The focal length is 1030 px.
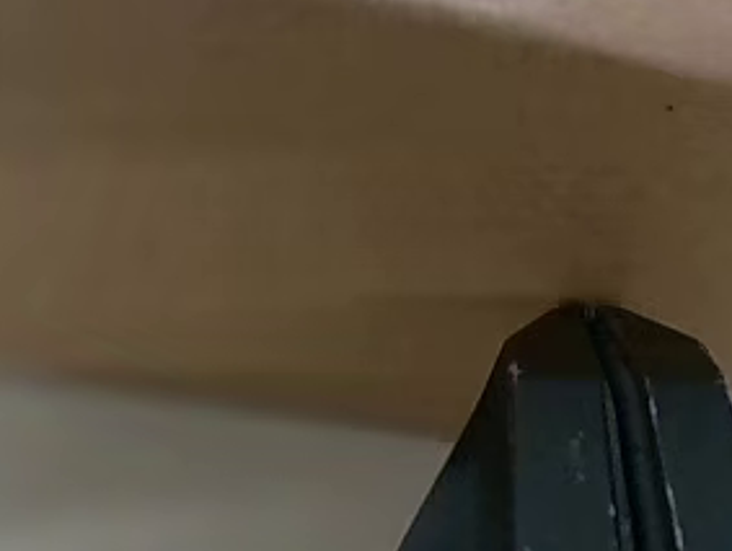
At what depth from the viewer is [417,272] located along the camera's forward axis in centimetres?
9.1

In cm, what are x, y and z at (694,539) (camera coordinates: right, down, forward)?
(1.9, 1.6, 5.8)

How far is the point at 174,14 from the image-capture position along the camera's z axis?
0.079 m

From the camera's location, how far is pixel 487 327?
92mm

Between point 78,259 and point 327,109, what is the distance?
30 mm

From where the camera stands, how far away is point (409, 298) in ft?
0.303

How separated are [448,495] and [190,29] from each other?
0.039 meters

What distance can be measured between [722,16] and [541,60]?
17 millimetres

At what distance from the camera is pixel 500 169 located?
3.29 inches

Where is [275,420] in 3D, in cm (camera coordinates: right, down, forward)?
(-0.9, 1.4, 10.3)

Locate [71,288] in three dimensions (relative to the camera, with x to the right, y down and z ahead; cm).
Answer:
(-2.7, 0.1, 10.1)

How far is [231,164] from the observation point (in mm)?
87

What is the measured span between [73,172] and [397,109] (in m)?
0.028

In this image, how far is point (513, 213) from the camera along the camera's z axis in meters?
0.086

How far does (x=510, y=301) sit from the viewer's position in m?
0.090

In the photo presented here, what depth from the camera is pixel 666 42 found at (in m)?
0.075
